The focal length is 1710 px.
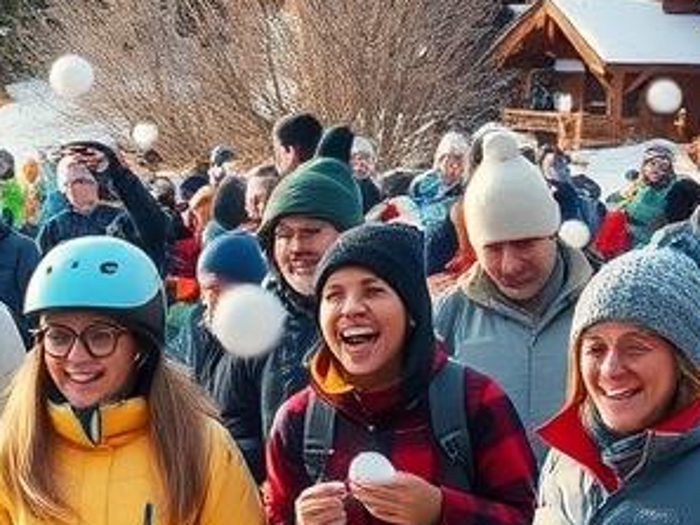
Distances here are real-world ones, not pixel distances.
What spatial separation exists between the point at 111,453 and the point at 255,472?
1.31 metres

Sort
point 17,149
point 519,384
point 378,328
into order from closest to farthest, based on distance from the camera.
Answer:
point 378,328 < point 519,384 < point 17,149

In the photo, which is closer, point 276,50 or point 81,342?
point 81,342

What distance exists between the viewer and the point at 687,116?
36.7 metres

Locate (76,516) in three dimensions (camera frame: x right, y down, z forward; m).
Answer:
(-0.60, 0.56, 3.69)

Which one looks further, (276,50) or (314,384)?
(276,50)

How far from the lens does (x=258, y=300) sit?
195 inches

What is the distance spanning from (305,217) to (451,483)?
59.4 inches

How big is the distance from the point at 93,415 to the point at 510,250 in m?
1.55

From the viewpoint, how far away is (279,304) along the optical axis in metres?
5.02

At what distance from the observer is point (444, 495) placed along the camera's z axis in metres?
3.55

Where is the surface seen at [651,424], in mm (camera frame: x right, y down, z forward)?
(533, 289, 3106)

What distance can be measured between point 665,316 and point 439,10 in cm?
2499

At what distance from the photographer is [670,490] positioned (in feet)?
9.95

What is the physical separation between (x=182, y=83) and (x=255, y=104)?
2.32 metres

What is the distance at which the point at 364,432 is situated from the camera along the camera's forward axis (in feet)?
12.3

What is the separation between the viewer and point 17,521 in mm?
3742

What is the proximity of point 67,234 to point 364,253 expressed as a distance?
5.60 meters

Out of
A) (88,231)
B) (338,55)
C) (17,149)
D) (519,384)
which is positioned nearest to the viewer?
(519,384)

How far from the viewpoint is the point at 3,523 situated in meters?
3.77

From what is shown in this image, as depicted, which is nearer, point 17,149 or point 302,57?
point 302,57

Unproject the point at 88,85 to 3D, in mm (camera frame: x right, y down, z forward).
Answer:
(-4635, -3141, 29999)

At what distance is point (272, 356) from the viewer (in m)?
4.98
